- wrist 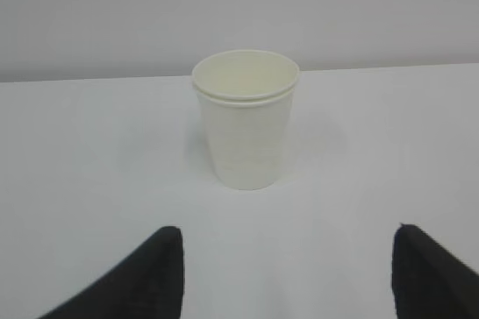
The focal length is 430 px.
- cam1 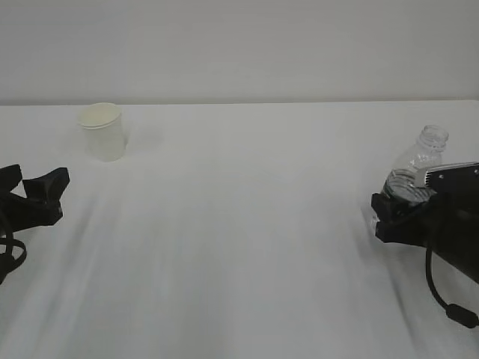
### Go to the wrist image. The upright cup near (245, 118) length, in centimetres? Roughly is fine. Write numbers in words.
Ten centimetres.

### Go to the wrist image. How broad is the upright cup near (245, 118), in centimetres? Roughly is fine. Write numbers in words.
Six centimetres.

